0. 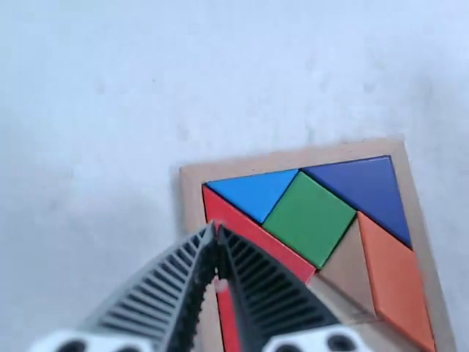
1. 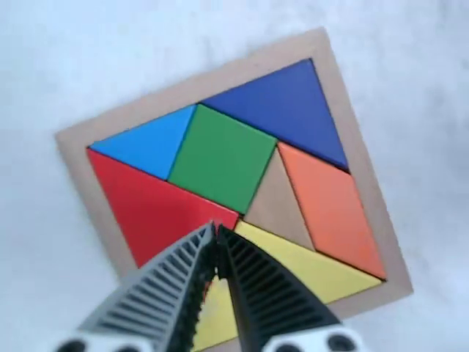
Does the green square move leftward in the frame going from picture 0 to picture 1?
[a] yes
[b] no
a
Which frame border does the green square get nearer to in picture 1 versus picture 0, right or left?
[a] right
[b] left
b
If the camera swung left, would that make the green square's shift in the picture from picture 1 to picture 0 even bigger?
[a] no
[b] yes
b
